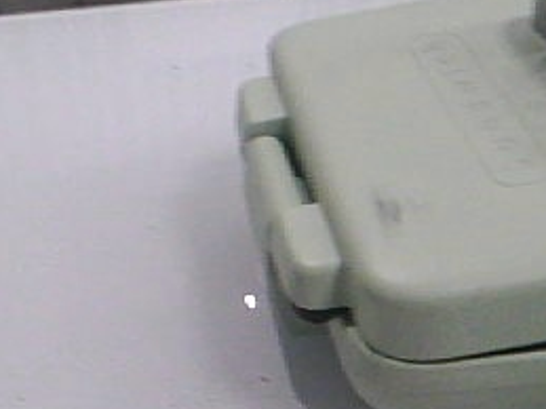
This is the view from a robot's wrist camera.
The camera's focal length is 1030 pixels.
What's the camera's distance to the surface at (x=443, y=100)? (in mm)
487
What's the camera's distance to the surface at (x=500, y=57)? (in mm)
512
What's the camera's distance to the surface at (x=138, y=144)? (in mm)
681
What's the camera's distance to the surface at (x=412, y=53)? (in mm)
528
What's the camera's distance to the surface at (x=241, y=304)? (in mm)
526
